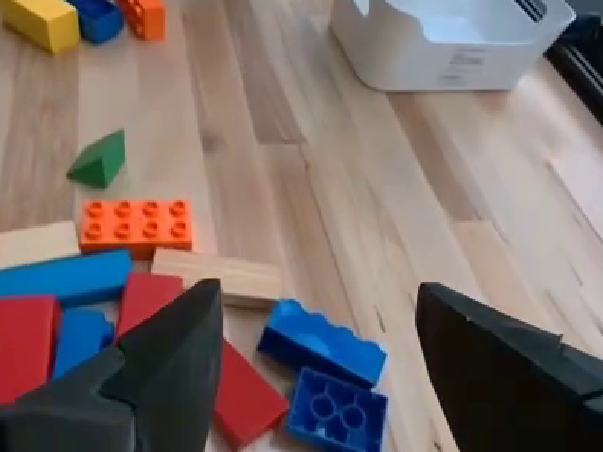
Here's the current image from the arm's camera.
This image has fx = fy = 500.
### Which way, and how far, should the hand shift sideways to be centered on the longer blue block near (86, 333)?
Options: left 4.1 in | right 4.1 in
left 4.1 in

### At what distance from the camera does the yellow block near (38, 14) appear?
Options: 14.9 in | 24.6 in | 9.1 in
14.9 in

### How far forward must the end effector still travel before its fingertips come level with the small blue block near (99, 16)?
Options: 7.1 in | 26.4 in | 13.7 in | 3.7 in
13.7 in

